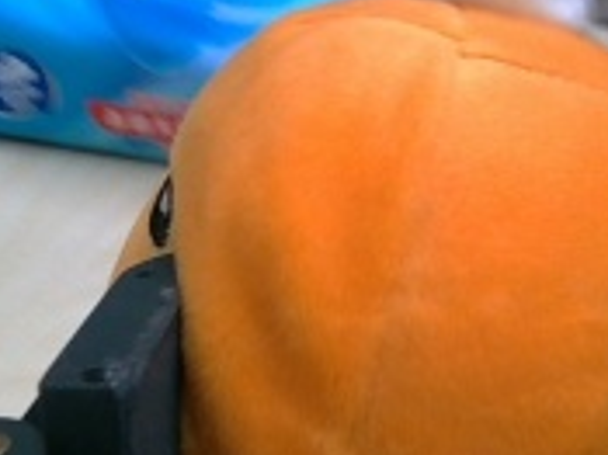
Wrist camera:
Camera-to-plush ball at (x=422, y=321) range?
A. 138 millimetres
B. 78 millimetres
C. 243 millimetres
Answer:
B
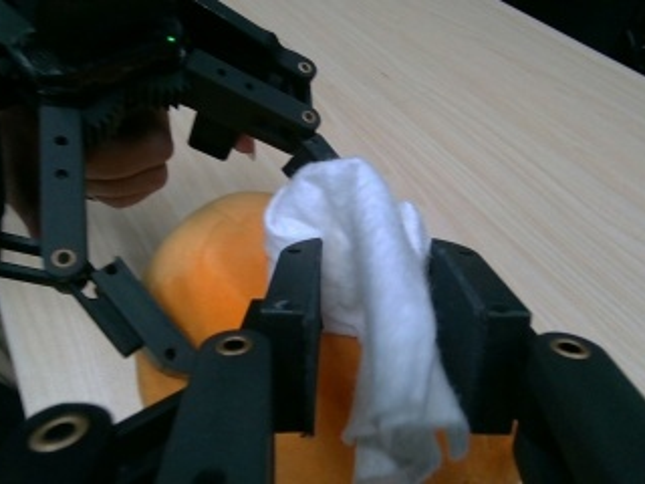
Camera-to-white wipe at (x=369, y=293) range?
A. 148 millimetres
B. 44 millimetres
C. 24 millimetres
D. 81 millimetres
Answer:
D
